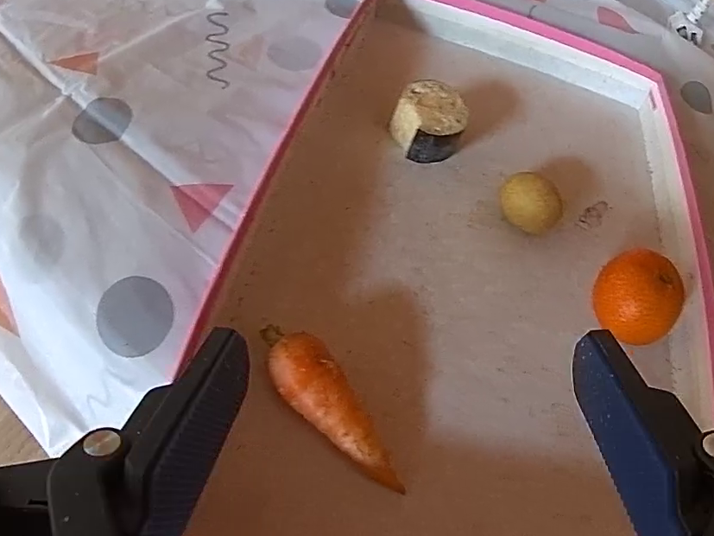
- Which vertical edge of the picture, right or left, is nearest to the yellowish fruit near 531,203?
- right
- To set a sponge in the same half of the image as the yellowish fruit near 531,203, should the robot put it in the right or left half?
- right
